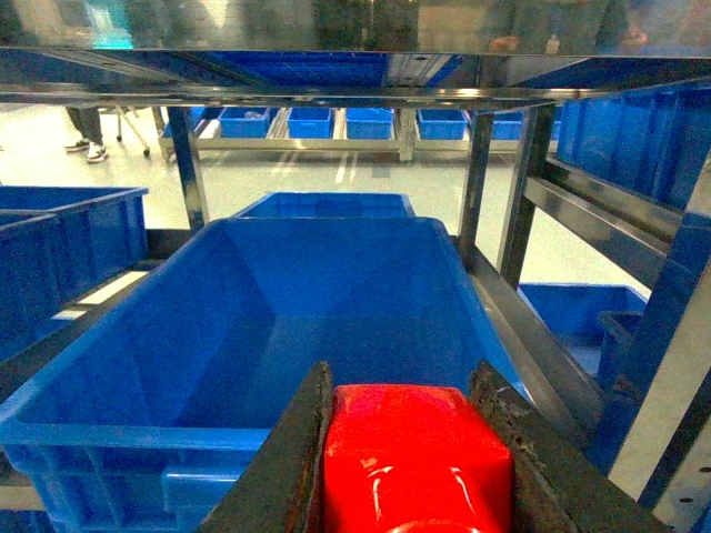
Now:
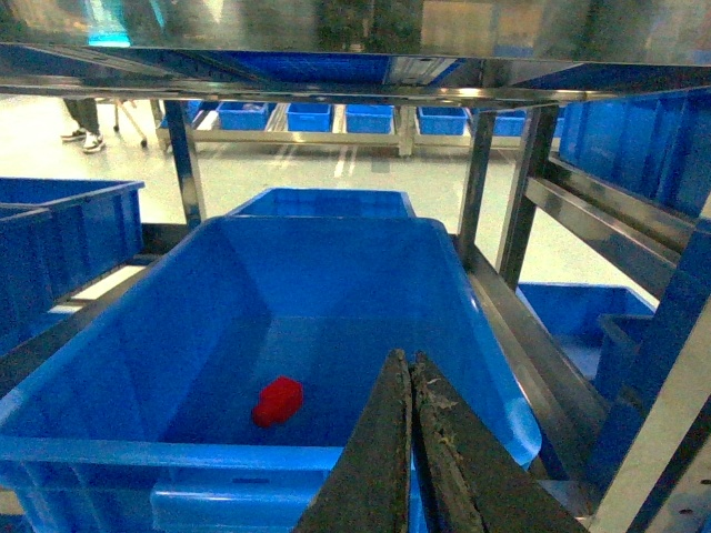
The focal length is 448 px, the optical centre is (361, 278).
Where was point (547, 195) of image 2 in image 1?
[546, 196]
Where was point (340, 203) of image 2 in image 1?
[341, 206]
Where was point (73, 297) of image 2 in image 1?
[79, 302]
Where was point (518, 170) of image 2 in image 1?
[516, 171]
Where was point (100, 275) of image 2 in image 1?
[106, 281]
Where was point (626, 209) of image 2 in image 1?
[624, 206]
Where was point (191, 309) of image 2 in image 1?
[197, 308]
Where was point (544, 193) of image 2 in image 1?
[544, 193]
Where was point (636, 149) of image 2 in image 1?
[631, 147]
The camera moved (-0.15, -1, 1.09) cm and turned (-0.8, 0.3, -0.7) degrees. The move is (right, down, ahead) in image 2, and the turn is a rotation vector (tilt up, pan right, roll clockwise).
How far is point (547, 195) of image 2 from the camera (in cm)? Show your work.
In image 1: (546, 196)
Lens distortion: small
Without the rotation = (546, 196) rotated by (0.8, -0.3, 0.7) degrees = (545, 192)
Parallax in y = 192 − 195 = -3 px, too small to triangulate
Depth ≈ 86.5 cm
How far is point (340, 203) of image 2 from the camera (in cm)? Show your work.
In image 1: (341, 206)
Lens distortion: small
Without the rotation = (341, 206) rotated by (0.8, -0.3, 0.7) degrees = (340, 199)
Parallax in y = 199 − 203 = -4 px, too small to triangulate
Depth ≈ 106.6 cm
